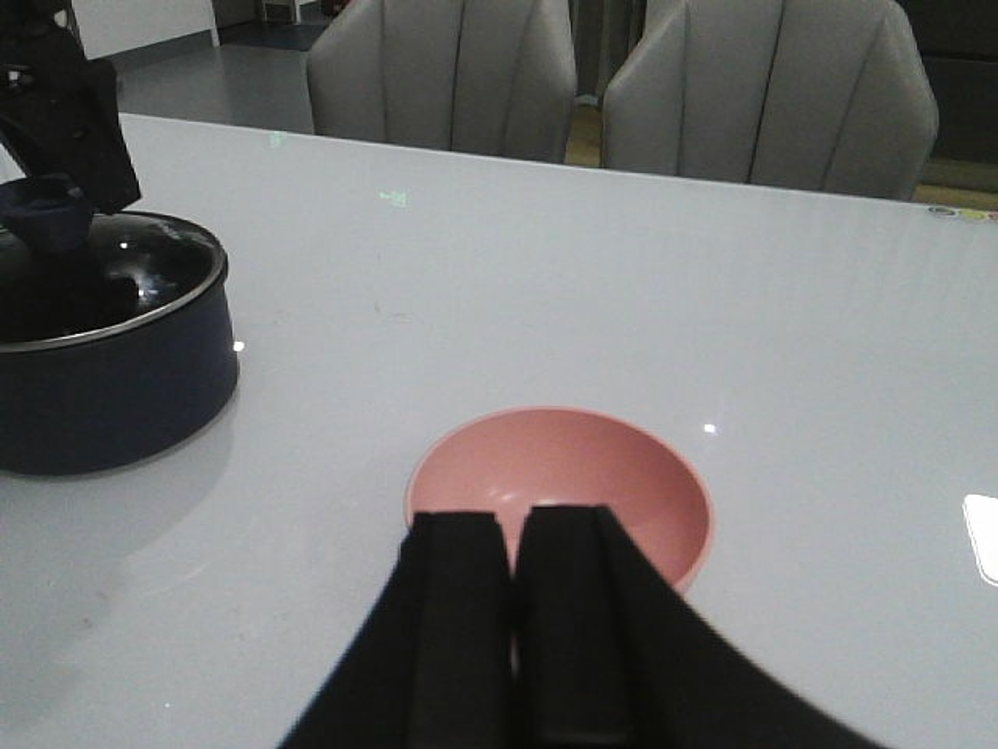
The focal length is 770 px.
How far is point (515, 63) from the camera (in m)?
1.28
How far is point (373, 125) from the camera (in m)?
1.37
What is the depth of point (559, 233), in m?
0.73
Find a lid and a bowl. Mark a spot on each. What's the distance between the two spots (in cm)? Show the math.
Lid: pixel (141, 266), depth ≈ 44.6 cm
Bowl: pixel (510, 461), depth ≈ 39.6 cm
Offset in the image plane ≈ 23.7 cm
Depth offset = 44.6 − 39.6 = 5.0 cm
Distance = √(offset in the image plane² + depth offset²) = √(23.7² + 5.0²) = 24.2 cm
